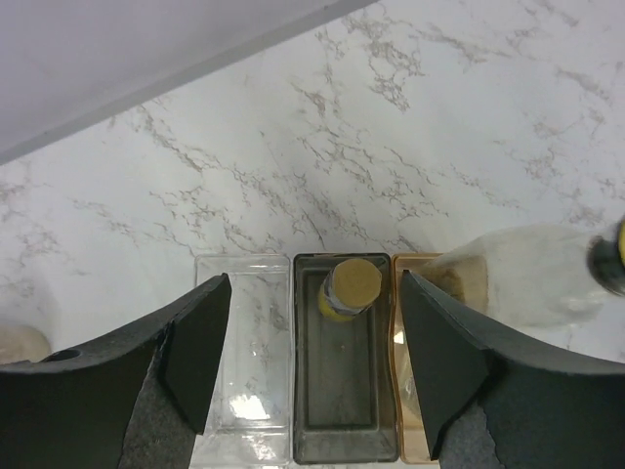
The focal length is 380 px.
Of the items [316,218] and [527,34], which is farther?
[527,34]

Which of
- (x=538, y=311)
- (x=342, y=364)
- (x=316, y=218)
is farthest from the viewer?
(x=316, y=218)

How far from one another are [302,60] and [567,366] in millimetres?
429

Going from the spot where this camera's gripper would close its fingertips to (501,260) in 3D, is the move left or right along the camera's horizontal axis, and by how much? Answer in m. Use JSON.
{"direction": "right", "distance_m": 0.093}

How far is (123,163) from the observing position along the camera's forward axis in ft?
1.300

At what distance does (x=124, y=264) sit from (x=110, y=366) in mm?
344

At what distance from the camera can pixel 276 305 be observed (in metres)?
0.371

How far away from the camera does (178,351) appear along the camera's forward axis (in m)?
0.096

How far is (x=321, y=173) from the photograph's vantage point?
40.0 cm

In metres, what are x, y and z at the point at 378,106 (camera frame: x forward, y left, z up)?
(0.417, -0.066, 0.142)

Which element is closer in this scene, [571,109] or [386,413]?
[386,413]

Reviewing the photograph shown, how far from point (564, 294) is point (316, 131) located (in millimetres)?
303

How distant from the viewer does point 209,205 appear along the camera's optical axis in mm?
389

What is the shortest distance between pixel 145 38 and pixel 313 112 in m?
0.180

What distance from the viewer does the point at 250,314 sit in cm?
36.8

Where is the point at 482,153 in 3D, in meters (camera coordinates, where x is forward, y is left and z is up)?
(0.409, -0.177, 0.088)

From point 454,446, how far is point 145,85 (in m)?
0.448

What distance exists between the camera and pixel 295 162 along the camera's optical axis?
40.1cm

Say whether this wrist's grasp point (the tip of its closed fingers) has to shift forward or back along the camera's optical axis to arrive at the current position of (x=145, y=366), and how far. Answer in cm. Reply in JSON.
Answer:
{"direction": "back", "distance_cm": 7.2}

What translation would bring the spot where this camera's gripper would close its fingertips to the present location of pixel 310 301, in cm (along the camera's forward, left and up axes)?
(22.2, 0.6, -4.5)

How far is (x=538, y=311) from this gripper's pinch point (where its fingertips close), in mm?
108

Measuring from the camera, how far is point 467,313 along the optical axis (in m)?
0.102

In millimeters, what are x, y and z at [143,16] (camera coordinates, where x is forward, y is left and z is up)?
(346, 160, 201)

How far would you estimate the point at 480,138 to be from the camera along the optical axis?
413mm

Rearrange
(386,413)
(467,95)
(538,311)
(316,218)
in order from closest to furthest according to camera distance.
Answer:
(538,311) < (386,413) < (316,218) < (467,95)

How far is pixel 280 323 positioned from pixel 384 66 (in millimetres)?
302
